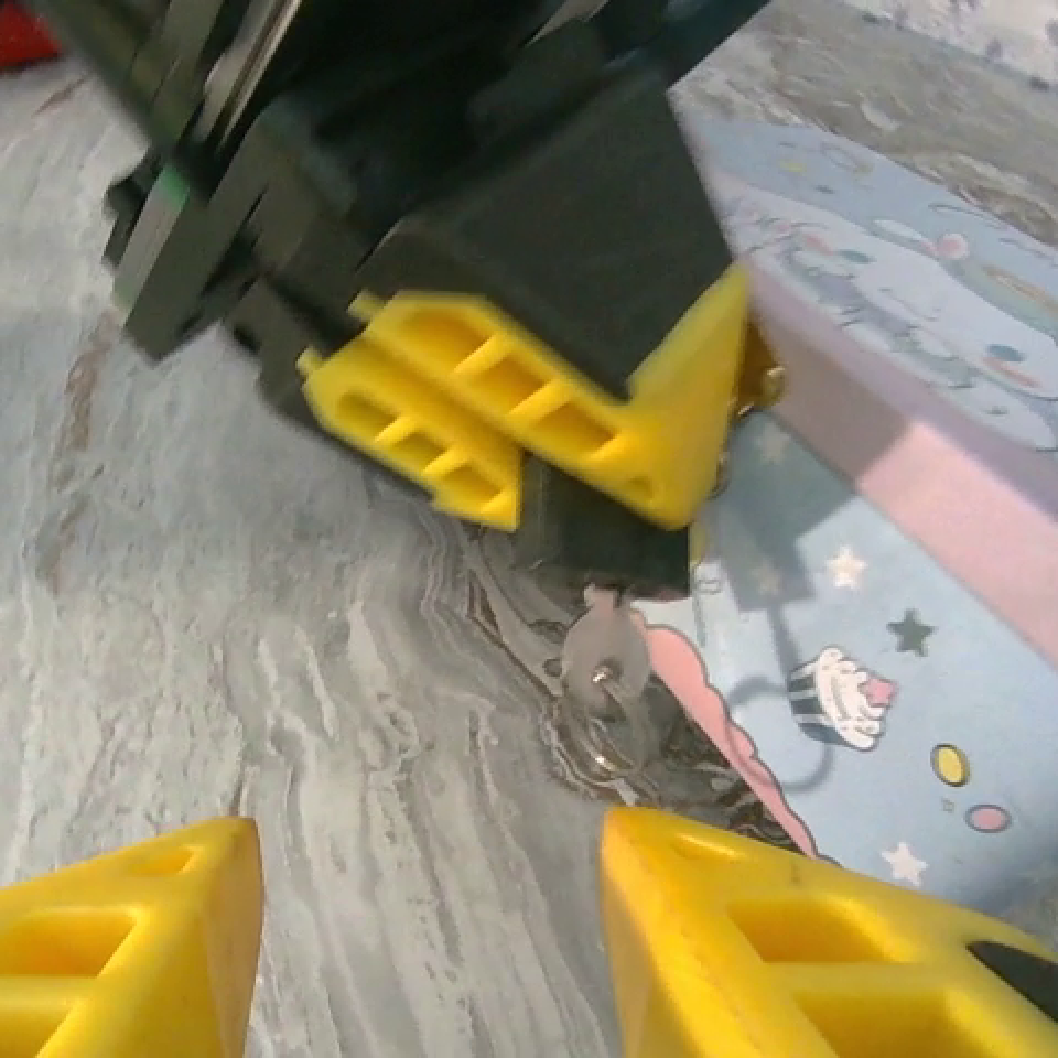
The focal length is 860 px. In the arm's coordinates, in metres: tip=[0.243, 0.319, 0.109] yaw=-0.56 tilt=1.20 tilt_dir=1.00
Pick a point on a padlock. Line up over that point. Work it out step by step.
Padlock: pixel (602, 547)
Where the gripper would land: (422, 1056)
Gap right in the picture ≈ 0.028 m
Gap up in the picture ≈ 0.053 m
Picture right, in the arm's axes = (cos(yaw), sin(yaw)) = (cos(-0.56), sin(-0.56)) = (0.847, -0.531)
Picture up, in the arm's axes = (-sin(yaw), cos(yaw)) = (0.531, 0.847)
Move = gap right × picture right + gap up × picture up = 0.028 × (0.847, -0.531) + 0.053 × (0.531, 0.847) = (0.052, 0.030) m
Goal = tip + move = (0.243, 0.319) + (0.052, 0.030) = (0.295, 0.349) m
Distance to move = √(0.052² + 0.030²) = 0.060 m
Lined up already (within 0.02 m)? 0.060 ≥ 0.02, so no
